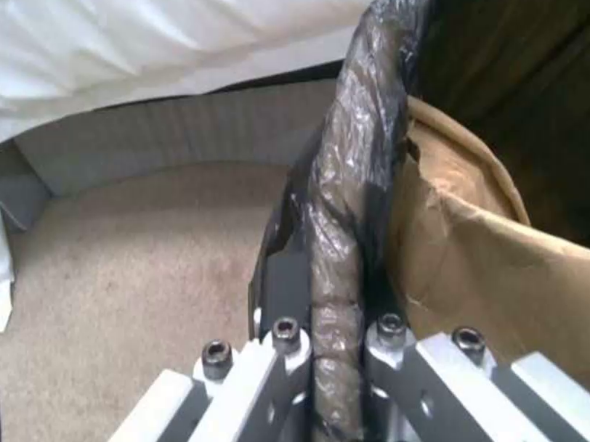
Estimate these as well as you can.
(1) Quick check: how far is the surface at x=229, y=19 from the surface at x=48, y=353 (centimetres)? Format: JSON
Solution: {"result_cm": 54.6}
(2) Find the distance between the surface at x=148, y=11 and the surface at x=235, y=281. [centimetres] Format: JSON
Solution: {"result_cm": 36.1}
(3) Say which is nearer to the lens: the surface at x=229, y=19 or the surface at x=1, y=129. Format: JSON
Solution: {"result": "surface at x=229, y=19"}
